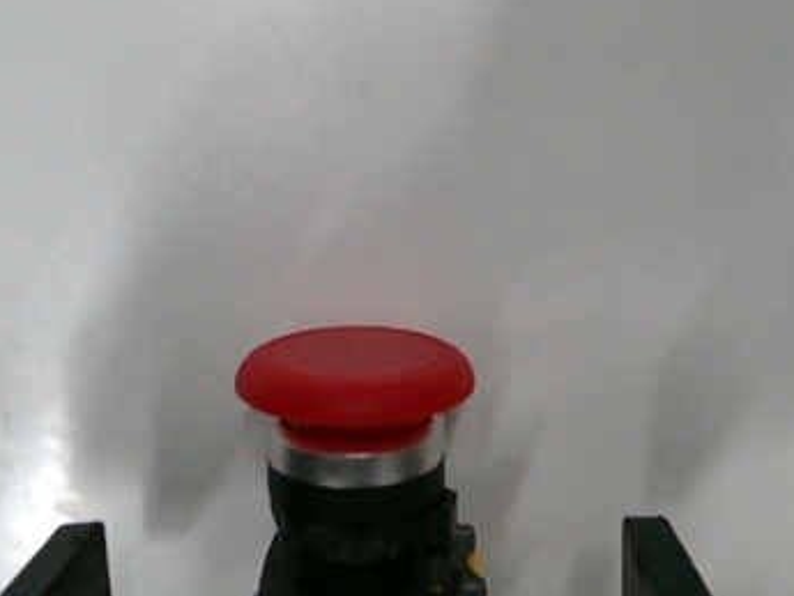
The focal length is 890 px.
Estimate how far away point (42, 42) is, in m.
0.16
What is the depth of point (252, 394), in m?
0.14
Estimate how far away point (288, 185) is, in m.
0.16
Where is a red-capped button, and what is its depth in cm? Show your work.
Position in the image: (355, 383)
Opposite edges: (235, 387), (472, 387)
Apparent size = 472 − 235 = 237 px
Actual size ≈ 3.8 cm
Depth = focal length × actual size / apparent size = 890 × 3.8 / 237 = 14.3 cm
